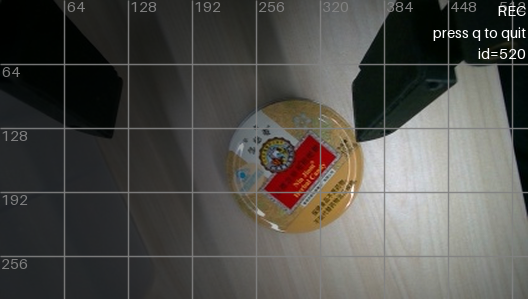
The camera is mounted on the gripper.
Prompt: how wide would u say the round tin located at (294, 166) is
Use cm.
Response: ~6.9 centimetres.

